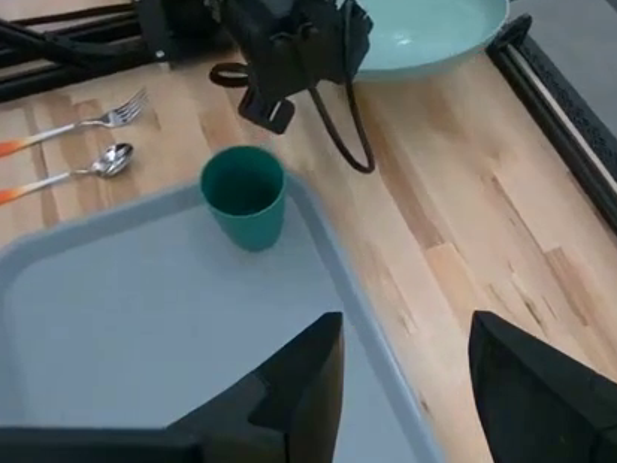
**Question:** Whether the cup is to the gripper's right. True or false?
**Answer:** false

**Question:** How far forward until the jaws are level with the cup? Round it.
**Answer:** 39 cm.

